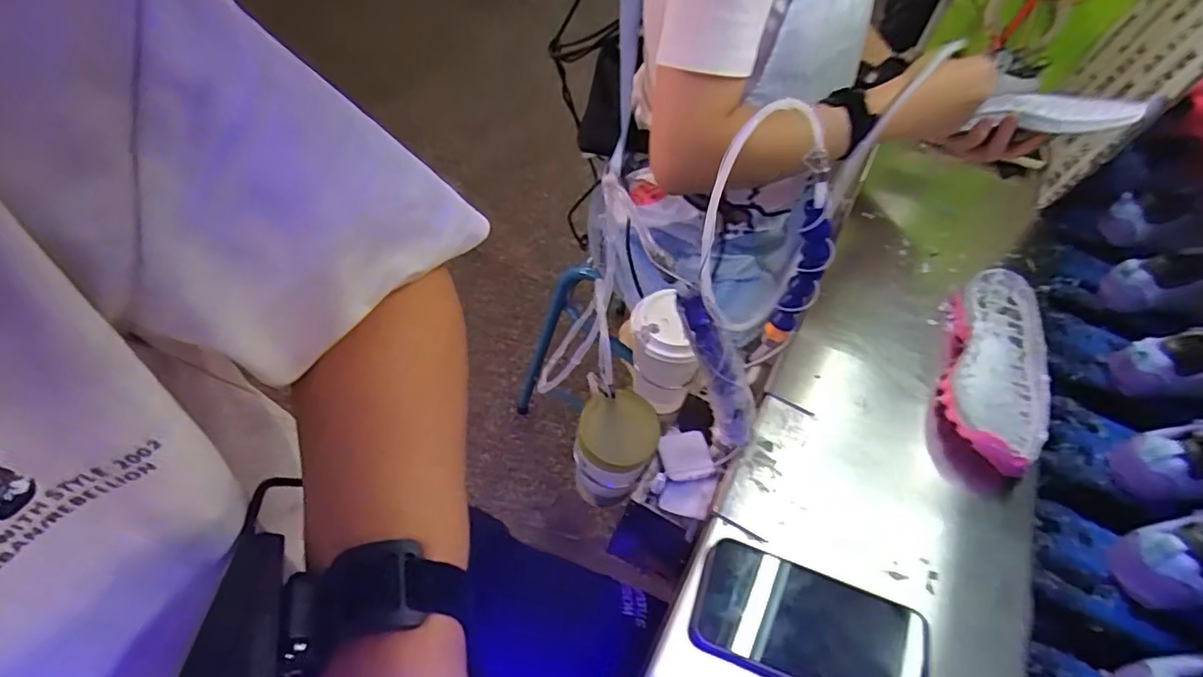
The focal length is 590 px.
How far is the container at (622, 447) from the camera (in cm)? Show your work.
Edges: (616, 389), (616, 503)
Actual size: about 11.1 cm
Apparent size = 503 - 389 = 114 px
Distance from the camera = focal length * actual size / apparent size = 590 * 11.1 / 114 = 57.4 cm
